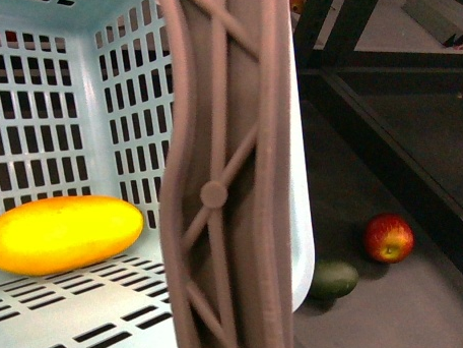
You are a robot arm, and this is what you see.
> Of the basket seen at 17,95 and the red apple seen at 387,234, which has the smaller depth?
the basket
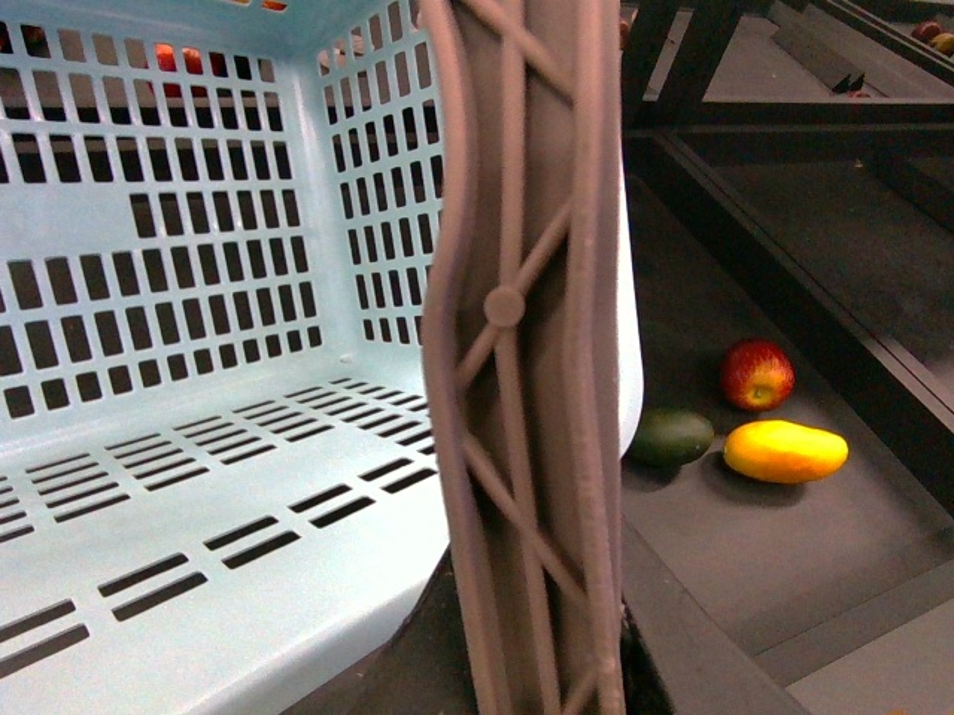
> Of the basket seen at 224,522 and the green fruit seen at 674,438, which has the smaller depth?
the basket
